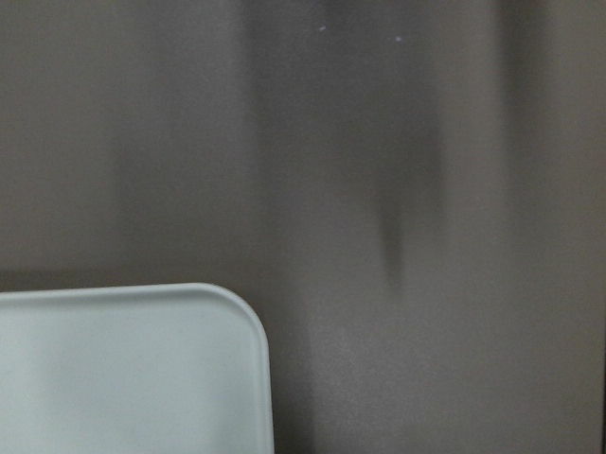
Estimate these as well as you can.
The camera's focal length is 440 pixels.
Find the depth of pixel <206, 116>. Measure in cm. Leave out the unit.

22

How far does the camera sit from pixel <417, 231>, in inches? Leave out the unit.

9

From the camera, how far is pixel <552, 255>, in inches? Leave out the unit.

9

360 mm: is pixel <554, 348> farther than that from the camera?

No

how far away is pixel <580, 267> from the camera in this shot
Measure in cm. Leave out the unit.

23

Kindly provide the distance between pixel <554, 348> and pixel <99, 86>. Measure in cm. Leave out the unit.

27

